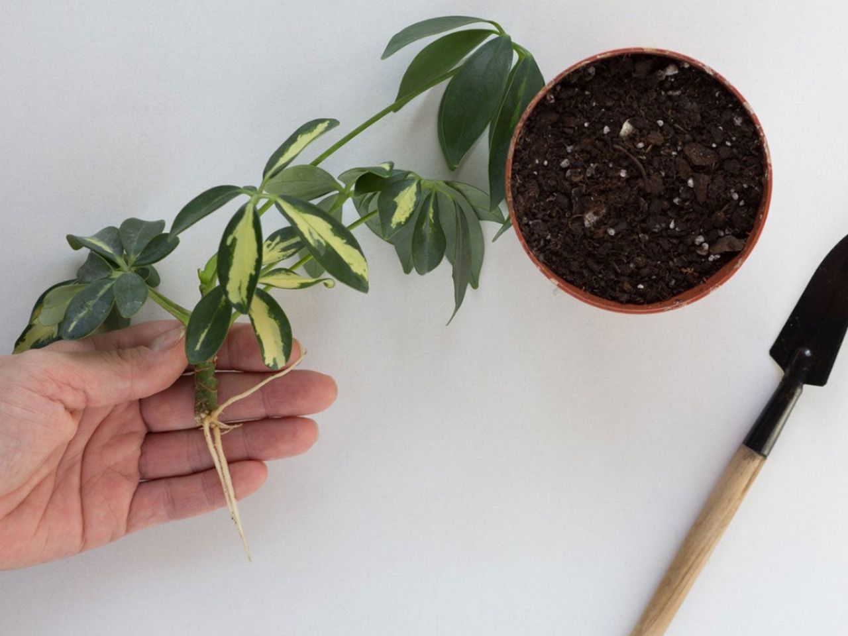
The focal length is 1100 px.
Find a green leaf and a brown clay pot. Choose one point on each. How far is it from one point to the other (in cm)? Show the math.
Green leaf: pixel (509, 120), depth ≈ 45.6 cm
Brown clay pot: pixel (694, 290), depth ≈ 44.3 cm
Offset across the image ≈ 10.3 cm
Depth offset = 45.6 - 44.3 = 1.3 cm
Straight-line distance = √(offset across the image² + depth offset²) = √(10.3² + 1.3²) = 10.4 cm
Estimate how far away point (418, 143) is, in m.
0.500
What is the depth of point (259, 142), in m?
0.497
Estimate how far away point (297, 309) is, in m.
0.511
